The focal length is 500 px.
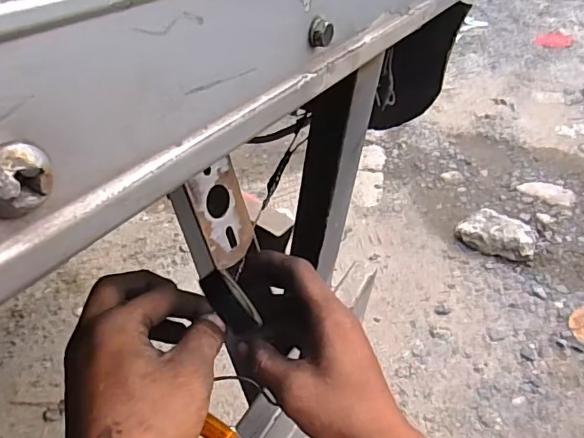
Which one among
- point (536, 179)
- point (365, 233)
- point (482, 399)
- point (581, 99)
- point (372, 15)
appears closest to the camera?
point (372, 15)

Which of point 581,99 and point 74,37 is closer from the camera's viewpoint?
point 74,37

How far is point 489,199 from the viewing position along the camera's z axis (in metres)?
1.549

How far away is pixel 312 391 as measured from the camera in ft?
1.020

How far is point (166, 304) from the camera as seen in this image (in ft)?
1.022

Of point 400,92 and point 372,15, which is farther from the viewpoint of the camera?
point 400,92

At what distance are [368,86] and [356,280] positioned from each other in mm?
247

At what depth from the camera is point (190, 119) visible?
0.519ft

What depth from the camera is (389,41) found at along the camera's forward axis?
27.9 cm

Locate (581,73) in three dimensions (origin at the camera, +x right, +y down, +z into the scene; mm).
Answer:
(1401, -702, 2431)

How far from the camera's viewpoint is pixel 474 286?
1.256 metres

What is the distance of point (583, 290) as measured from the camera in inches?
48.81

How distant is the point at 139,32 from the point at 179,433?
0.663 feet

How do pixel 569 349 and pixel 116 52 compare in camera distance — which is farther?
pixel 569 349

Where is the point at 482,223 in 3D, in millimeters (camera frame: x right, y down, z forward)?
(518, 13, 1370)

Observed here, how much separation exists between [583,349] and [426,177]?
2.391 ft

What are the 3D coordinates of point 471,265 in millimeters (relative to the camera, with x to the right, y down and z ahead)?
(470, 123, 1314)

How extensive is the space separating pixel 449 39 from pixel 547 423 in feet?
2.669

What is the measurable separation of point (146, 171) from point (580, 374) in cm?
115.7

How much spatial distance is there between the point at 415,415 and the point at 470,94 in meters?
1.668

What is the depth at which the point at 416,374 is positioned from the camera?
1.057 meters

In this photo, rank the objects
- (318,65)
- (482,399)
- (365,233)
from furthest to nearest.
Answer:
(365,233) → (482,399) → (318,65)

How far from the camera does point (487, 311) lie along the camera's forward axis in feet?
3.897
